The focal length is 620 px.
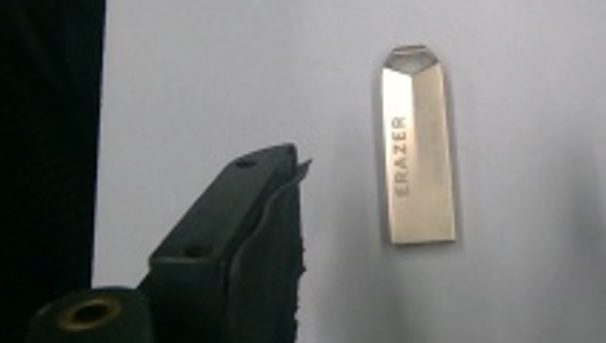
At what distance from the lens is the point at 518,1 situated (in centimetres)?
11.6

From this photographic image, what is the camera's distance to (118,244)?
12.9 centimetres

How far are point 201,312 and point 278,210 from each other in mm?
22

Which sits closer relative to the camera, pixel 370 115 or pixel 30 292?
pixel 370 115

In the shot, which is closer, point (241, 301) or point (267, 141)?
point (241, 301)

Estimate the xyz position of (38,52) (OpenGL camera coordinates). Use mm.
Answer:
(-96, 44, -249)

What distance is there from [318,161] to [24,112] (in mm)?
140

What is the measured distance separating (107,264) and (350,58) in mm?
62

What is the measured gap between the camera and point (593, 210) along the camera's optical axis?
0.11 meters

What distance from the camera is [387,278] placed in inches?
4.52

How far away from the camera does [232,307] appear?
6.9cm

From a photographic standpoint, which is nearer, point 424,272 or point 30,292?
point 424,272

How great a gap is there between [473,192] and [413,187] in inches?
0.45

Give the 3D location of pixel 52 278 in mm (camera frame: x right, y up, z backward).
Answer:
(-73, -32, -204)

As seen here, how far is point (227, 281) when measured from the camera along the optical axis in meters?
0.07

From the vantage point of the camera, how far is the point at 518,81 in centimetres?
11.4

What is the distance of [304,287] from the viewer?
0.12m

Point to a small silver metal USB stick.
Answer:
(418, 150)
